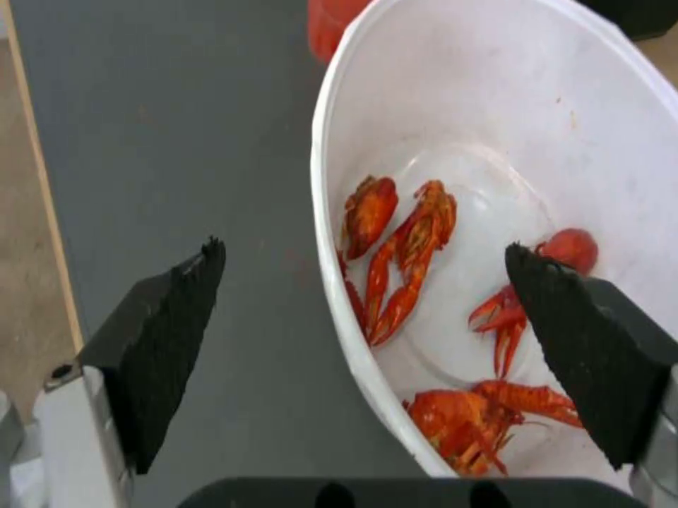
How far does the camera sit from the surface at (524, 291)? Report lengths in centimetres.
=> 11 centimetres
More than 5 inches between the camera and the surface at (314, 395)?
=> yes
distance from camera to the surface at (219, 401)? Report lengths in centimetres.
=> 20 centimetres
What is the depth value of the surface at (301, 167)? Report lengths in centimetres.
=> 25 centimetres
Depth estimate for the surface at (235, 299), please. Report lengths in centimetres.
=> 22 centimetres
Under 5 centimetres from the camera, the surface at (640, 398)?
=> no
